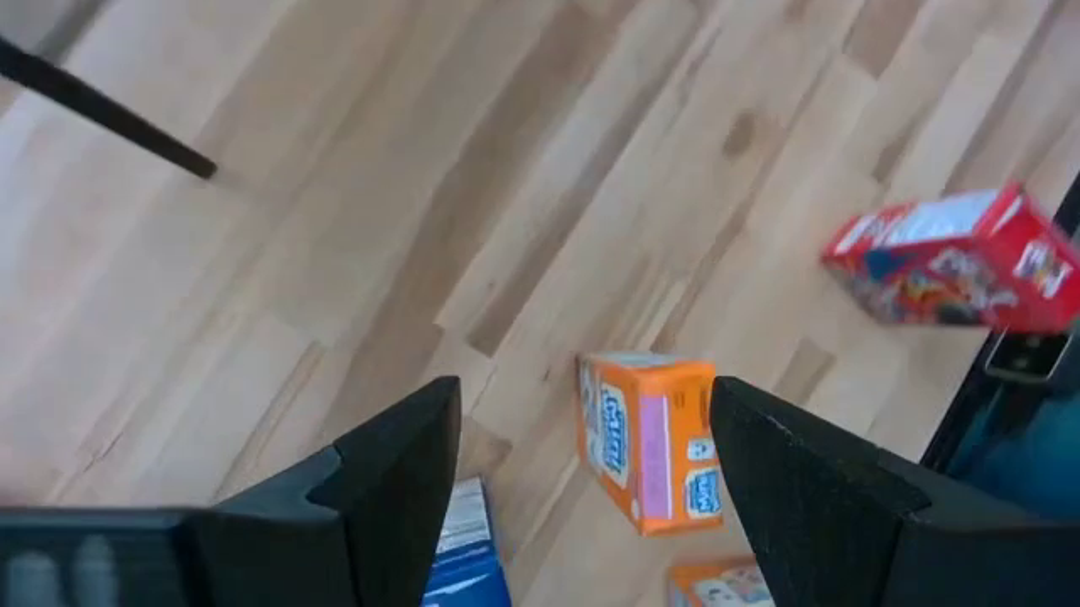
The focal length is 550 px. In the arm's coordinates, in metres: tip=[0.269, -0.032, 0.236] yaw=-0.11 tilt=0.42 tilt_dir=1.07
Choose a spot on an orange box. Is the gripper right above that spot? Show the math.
Orange box: pixel (650, 440)
Spot straight below the gripper: (496, 352)
Gap right in the picture ≈ 0.058 m
Gap up in the picture ≈ -0.035 m
Picture right, in the arm's axes = (cos(yaw), sin(yaw)) = (cos(-0.11), sin(-0.11)) = (0.994, -0.110)
Picture up, in the arm's axes = (-sin(yaw), cos(yaw)) = (0.110, 0.994)
Move = gap right * picture right + gap up * picture up = 0.058 * (0.994, -0.110) + (-0.035) * (0.110, 0.994) = (0.054, -0.041) m
Target = tip + move = (0.269, -0.032) + (0.054, -0.041) = (0.323, -0.073) m
Length of the move = sqrt(0.054^2 + (-0.041)^2) = 0.068 m
Lined up (within 0.02 m)? 0.068 >= 0.02, so no
